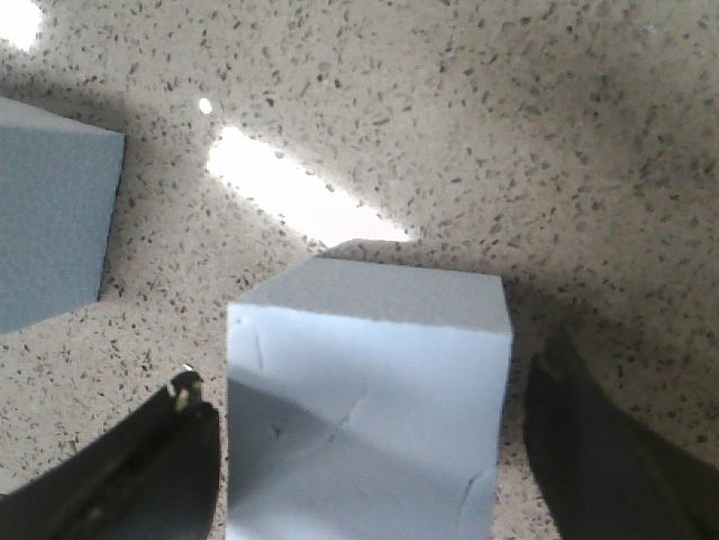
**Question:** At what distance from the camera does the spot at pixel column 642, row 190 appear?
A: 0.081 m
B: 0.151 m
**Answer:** B: 0.151 m

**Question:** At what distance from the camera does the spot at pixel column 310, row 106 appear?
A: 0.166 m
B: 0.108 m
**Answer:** A: 0.166 m

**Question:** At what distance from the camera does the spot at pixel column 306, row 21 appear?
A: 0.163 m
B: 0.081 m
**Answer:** A: 0.163 m

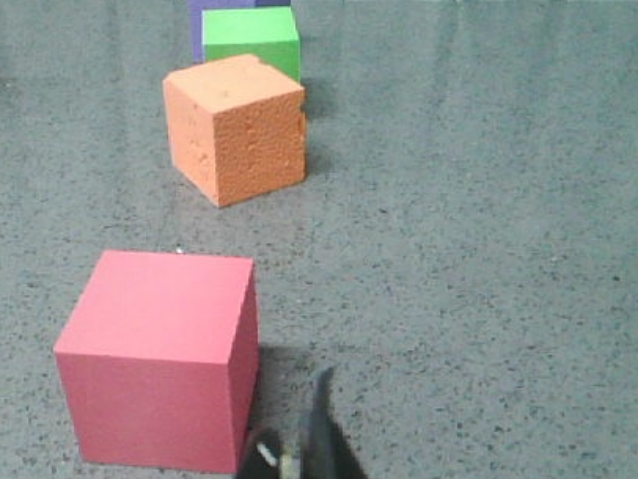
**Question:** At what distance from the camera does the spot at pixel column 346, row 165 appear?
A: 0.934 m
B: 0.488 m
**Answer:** B: 0.488 m

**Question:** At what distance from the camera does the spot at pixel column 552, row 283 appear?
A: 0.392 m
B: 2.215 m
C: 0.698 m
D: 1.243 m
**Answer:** A: 0.392 m

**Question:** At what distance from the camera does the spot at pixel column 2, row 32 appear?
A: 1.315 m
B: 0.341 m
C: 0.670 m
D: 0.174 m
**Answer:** C: 0.670 m

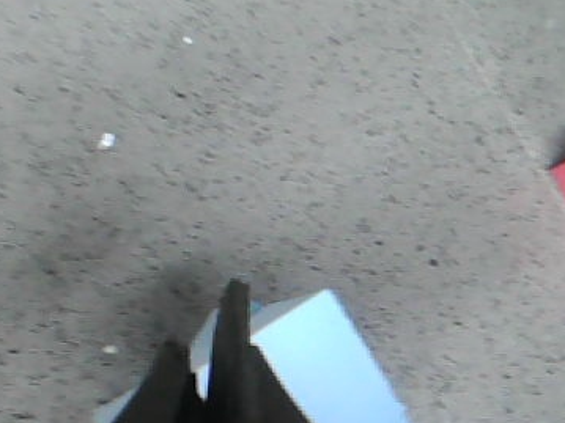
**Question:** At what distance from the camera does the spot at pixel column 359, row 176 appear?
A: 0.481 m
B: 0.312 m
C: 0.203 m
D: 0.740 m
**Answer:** B: 0.312 m

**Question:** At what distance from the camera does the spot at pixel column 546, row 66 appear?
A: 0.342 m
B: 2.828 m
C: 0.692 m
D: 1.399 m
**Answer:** A: 0.342 m

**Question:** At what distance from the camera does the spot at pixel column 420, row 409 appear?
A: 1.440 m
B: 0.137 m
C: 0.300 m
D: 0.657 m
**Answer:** C: 0.300 m

